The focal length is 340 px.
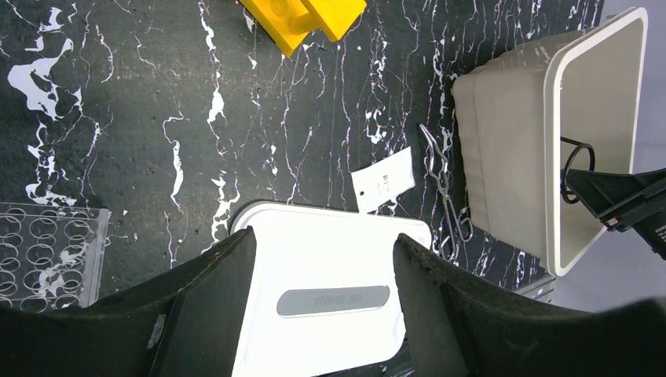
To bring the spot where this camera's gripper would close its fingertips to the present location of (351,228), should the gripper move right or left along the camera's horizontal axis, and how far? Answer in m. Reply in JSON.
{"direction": "right", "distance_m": 0.032}

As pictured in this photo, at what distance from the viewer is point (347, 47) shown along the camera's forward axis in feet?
1.18

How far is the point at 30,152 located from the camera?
0.793 feet

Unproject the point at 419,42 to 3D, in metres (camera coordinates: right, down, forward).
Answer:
(0.113, -0.182, 0.413)

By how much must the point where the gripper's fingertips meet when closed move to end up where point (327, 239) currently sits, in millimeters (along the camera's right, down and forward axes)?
(3, 38, 243)

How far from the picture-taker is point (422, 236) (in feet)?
1.57

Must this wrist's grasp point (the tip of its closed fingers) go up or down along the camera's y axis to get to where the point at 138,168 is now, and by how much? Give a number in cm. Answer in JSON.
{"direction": "up", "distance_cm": 3.7}

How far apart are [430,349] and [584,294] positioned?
2.806ft

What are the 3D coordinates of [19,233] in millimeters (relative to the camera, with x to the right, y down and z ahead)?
(-228, 31, 248)

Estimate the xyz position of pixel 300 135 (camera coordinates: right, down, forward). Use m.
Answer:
(-0.028, -0.059, 0.355)

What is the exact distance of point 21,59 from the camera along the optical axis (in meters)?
0.23

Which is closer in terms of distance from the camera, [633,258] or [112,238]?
[112,238]

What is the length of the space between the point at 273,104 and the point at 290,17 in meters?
0.08

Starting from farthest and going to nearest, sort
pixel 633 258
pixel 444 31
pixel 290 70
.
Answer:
pixel 633 258, pixel 444 31, pixel 290 70

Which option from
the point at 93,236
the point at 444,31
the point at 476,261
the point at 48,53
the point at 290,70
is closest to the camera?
the point at 48,53

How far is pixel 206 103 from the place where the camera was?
298 mm

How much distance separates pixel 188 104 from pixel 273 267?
0.18 metres

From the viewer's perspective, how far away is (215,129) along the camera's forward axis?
0.31 metres

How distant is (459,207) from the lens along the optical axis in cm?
53.2

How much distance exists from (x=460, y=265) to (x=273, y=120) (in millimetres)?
414

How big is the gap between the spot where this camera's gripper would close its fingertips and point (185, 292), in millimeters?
78

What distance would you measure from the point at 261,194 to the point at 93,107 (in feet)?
0.52

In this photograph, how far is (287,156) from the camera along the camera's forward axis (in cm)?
35.2

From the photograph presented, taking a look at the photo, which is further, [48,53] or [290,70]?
[290,70]

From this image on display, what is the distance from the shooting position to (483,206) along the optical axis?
50.0 cm

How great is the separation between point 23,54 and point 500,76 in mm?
437

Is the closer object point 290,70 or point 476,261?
point 290,70
